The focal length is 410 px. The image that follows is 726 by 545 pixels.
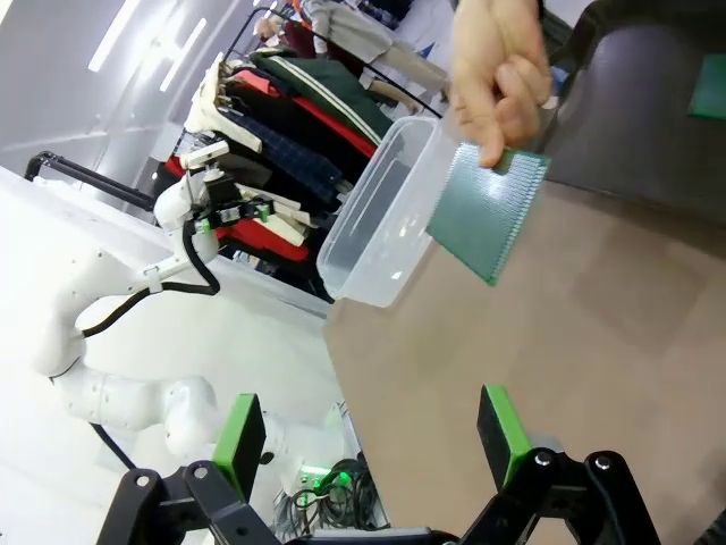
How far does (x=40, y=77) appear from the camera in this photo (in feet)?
5.331

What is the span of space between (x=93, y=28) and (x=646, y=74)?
3.013 m

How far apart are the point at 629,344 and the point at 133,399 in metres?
0.805

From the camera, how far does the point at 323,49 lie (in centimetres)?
262.3

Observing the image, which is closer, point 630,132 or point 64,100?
point 630,132

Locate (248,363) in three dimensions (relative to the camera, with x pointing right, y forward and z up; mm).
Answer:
(-540, 1857, -385)

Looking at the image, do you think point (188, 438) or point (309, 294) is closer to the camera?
point (188, 438)

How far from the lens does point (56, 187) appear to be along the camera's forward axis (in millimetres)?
1599

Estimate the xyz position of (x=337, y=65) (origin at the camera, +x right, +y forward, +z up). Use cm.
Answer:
(-11.1, 157.7, 92.1)

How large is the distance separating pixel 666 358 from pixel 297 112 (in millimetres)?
1633

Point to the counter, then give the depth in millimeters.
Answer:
[590,341], 332 millimeters

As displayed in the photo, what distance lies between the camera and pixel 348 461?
79.8cm

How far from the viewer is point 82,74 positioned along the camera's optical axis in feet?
7.083

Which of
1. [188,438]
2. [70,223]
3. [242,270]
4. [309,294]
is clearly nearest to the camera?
[188,438]

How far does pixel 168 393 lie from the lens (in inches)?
29.60

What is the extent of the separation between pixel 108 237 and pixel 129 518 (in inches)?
72.88

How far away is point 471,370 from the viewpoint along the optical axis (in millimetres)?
459

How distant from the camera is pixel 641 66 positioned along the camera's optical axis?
0.318 metres
